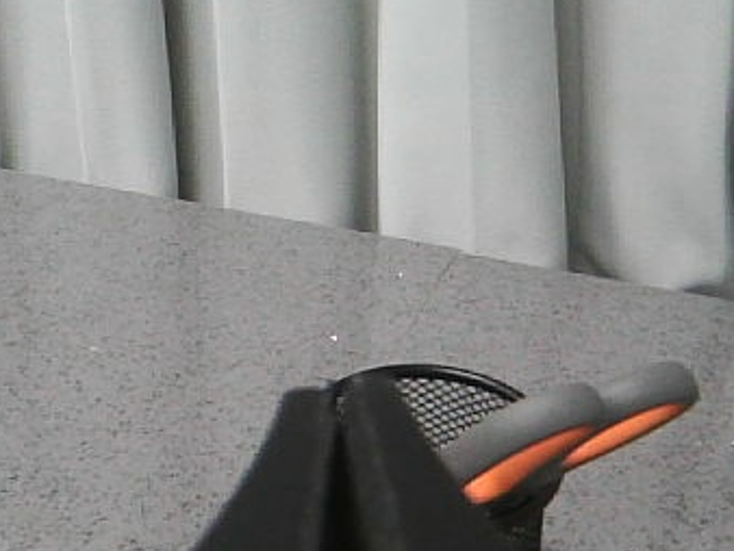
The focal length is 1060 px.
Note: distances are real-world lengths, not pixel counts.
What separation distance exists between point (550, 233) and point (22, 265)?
339 millimetres

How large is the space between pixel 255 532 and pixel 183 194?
0.721m

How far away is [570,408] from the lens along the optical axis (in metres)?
0.265

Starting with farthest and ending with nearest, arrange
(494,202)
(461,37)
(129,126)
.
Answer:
(129,126)
(494,202)
(461,37)

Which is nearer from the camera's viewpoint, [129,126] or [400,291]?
[400,291]

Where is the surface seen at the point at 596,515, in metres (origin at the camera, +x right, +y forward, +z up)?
(0.100, 0.481, -0.104)

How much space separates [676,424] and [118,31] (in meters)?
0.440

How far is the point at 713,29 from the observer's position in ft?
2.071

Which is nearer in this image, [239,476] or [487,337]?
[239,476]

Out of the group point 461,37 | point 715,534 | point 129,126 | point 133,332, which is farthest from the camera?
point 129,126

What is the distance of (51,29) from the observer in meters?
0.758

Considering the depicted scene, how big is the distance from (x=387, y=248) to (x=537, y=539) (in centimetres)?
36.2

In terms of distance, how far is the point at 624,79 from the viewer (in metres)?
0.669

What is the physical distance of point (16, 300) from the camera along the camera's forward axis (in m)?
0.631

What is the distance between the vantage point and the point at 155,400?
1.791 ft

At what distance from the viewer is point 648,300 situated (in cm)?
65.3

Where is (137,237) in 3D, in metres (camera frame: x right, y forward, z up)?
(-0.153, 0.709, 0.025)

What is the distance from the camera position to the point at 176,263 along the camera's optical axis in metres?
0.679

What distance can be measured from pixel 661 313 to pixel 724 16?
0.180m

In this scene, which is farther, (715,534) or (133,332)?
(133,332)

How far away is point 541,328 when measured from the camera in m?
0.620

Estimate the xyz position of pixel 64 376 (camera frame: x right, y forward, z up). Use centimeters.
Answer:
(-15.9, 56.3, -5.2)

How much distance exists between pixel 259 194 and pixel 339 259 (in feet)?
0.305
